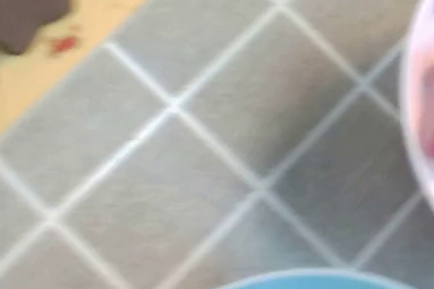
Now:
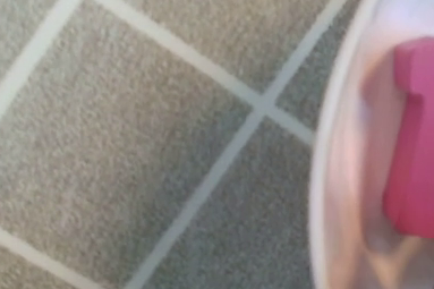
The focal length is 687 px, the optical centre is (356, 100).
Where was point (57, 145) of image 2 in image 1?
[249, 86]
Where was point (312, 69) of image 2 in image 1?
[394, 69]
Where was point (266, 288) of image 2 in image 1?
[350, 196]
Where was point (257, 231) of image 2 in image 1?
[350, 159]
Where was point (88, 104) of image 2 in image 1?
[268, 67]
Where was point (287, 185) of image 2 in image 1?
[371, 133]
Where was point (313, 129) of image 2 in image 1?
[390, 102]
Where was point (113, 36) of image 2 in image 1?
[289, 33]
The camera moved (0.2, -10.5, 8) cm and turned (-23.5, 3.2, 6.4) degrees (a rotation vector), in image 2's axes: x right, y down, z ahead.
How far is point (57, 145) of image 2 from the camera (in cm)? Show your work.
Same point in image 1: (249, 86)
Lens distortion: small
Without the rotation = (249, 86) rotated by (23.5, -3.2, -6.4) degrees = (178, -200)
Parallax in y = -200 - 145 = -345 px
Pixels from centre = -200 - 100 = -300 px
Depth = (focal length * move down - pixels from centre * move ahead) / parallax = (687 * (-10.5) - (-300) * 8) / (-345) = (-7213.5 - (-2400)) / (-345) = -4813.5 / (-345) = 14.0 cm
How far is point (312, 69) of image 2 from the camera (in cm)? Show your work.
Same point in image 1: (394, 69)
Lens distortion: small
Without the rotation = (394, 69) rotated by (23.5, -3.2, -6.4) degrees = (336, -238)
Parallax in y = -238 - 69 = -307 px
Pixels from centre = -238 - 100 = -338 px
Depth = (focal length * move down - pixels from centre * move ahead) / parallax = (687 * (-10.5) - (-338) * 8) / (-307) = (-7213.5 - (-2704)) / (-307) = -4509.5 / (-307) = 14.7 cm
